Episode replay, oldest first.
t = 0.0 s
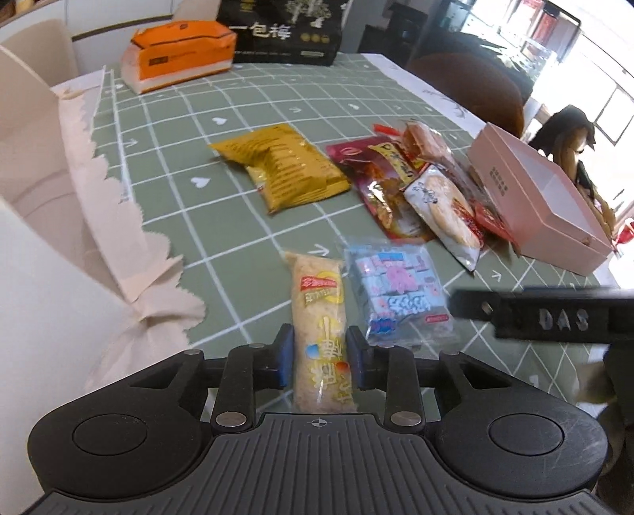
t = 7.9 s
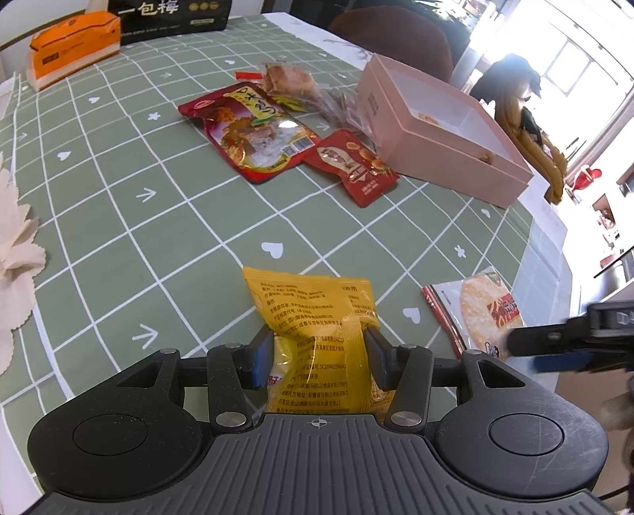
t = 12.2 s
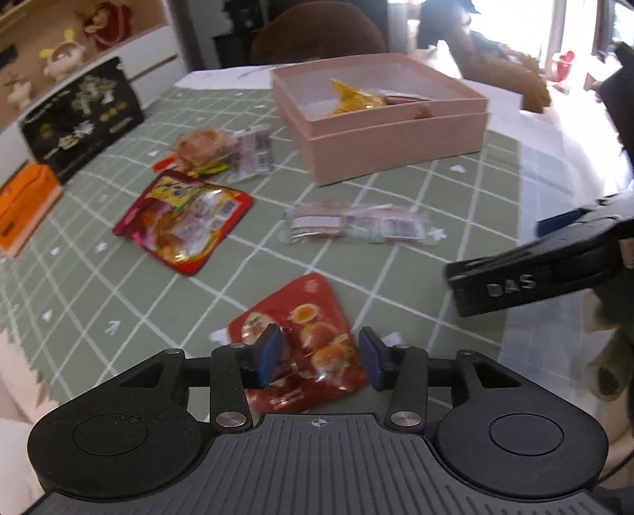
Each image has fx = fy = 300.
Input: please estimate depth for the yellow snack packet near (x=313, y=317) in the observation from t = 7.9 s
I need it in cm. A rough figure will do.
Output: 14
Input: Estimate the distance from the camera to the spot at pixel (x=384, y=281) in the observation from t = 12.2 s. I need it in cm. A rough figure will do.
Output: 20
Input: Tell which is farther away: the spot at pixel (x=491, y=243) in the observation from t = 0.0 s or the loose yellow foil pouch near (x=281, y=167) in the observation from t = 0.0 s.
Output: spot at pixel (x=491, y=243) in the observation from t = 0.0 s
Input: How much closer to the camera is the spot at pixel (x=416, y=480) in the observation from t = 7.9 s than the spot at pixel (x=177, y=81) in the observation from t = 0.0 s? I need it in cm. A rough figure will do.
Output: 28
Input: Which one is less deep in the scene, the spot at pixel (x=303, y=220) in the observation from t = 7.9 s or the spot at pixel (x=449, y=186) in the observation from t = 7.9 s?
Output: spot at pixel (x=303, y=220) in the observation from t = 7.9 s
